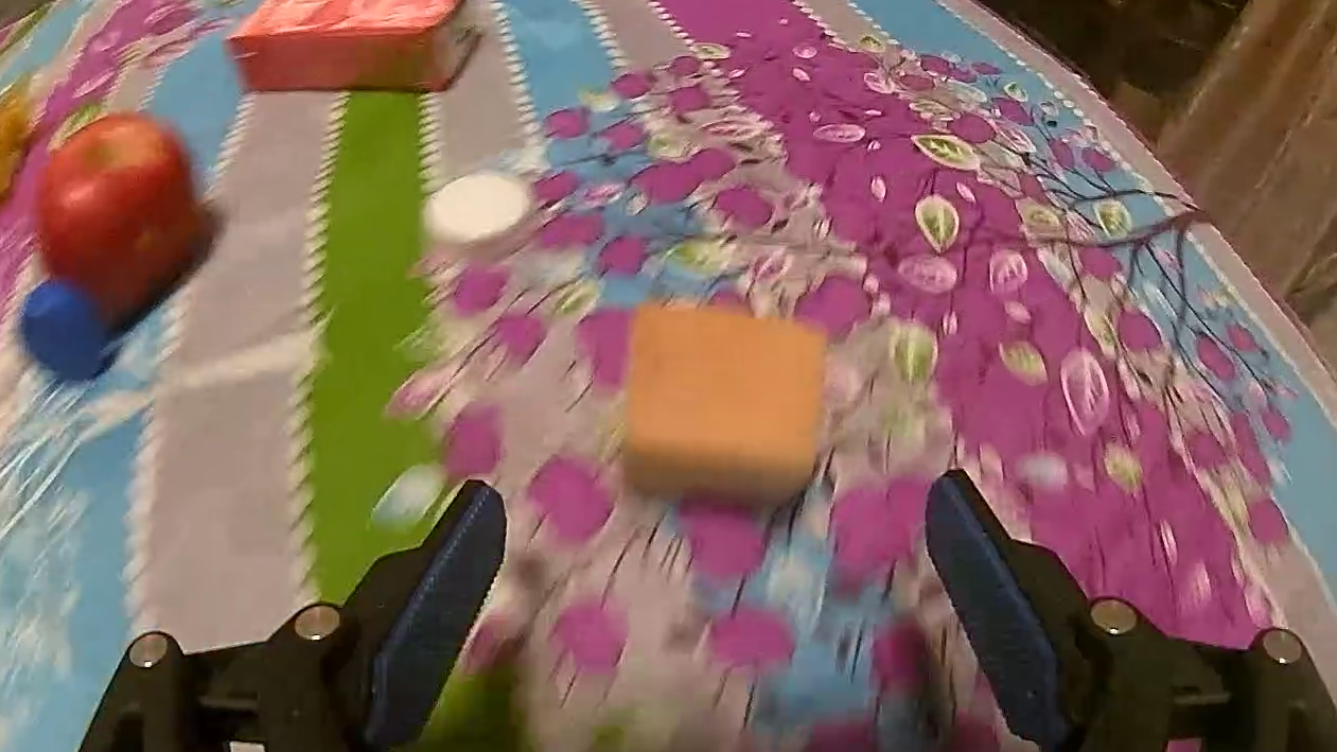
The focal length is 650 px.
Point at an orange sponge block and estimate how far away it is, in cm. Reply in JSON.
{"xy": [728, 402], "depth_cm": 14.4}
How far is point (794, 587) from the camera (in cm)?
14.9
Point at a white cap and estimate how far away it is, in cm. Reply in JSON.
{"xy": [478, 212], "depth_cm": 21.1}
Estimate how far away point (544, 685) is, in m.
0.125
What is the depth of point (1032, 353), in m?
0.205
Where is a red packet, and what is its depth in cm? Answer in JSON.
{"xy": [355, 37], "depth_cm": 25.1}
